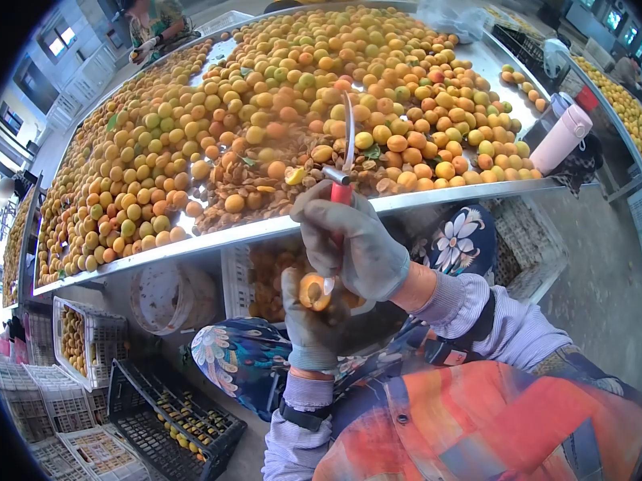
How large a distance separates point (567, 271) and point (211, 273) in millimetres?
1455

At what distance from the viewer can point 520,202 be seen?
23.30 inches

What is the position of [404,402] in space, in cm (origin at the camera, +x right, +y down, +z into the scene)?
(8.7, 17.6, 21.3)

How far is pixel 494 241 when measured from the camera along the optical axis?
1.141 feet

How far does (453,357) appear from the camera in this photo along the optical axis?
9.28 inches

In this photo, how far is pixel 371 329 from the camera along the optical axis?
740 millimetres

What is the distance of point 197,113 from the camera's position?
50.8 centimetres

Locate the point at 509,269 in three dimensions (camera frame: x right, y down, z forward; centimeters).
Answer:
(70.0, 10.4, 72.1)

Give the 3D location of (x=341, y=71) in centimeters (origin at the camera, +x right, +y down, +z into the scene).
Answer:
(4.3, -45.0, 54.3)

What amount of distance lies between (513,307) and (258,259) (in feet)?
2.02

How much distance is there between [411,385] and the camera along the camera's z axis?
0.739 feet

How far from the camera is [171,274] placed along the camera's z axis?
33.64 inches

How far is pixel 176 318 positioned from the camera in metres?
0.61

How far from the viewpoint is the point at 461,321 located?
220 mm
